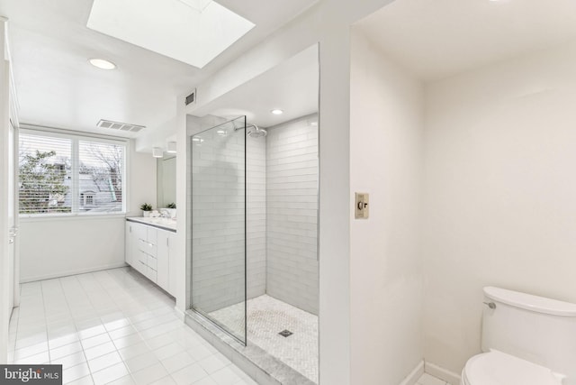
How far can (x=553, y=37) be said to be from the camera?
145cm

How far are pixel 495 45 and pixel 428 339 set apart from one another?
1974mm

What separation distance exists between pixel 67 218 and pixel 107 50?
3.58 metres

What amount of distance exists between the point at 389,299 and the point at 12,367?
2554 mm

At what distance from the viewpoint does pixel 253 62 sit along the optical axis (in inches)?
76.0

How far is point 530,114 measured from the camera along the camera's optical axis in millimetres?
1601

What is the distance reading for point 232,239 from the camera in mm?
2629

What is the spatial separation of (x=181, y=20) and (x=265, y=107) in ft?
3.09

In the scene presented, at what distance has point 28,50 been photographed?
6.50 ft

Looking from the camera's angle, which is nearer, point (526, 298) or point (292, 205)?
point (526, 298)

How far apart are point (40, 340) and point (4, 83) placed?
2.21 metres

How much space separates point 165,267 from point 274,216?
4.88 ft

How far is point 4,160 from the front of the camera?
1.64 m

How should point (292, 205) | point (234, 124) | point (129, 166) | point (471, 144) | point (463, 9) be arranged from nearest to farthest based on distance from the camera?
1. point (463, 9)
2. point (471, 144)
3. point (234, 124)
4. point (292, 205)
5. point (129, 166)

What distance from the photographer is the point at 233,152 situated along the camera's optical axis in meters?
2.59

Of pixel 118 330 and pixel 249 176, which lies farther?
pixel 249 176

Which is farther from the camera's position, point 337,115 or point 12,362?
point 12,362

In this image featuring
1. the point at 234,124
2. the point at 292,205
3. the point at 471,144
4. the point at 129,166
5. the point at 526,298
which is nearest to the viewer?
the point at 526,298

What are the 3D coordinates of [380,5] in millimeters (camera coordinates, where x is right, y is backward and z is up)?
(421, -1242, 851)

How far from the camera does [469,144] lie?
1.83 meters

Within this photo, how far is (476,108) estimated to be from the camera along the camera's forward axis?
70.8 inches

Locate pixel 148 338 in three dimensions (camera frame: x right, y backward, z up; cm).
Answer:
(-128, -249, -134)

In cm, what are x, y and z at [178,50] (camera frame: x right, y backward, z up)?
(-85, -210, 109)
